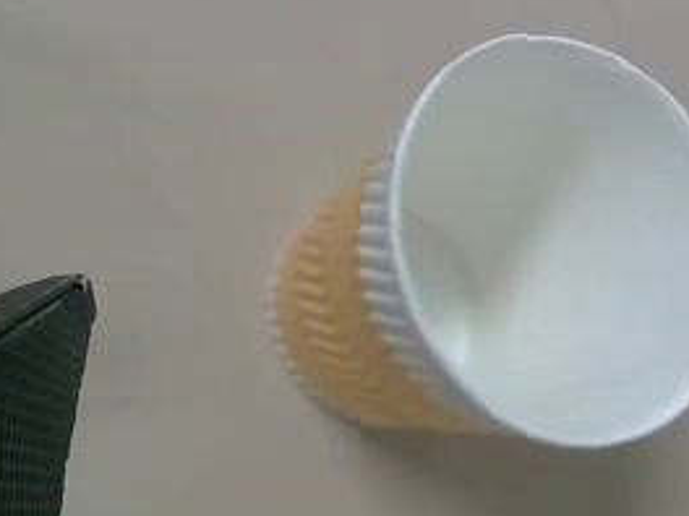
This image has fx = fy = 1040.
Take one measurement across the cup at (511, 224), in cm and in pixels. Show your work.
Actual span ≈ 7.7 cm
Opposite edges: (491, 431), (531, 34)
Apparent span = √((531 - 491)² + (431 - 34)²) = 399 px
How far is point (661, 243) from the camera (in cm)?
21.8
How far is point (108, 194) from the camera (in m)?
0.24
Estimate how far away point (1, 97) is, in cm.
23.7
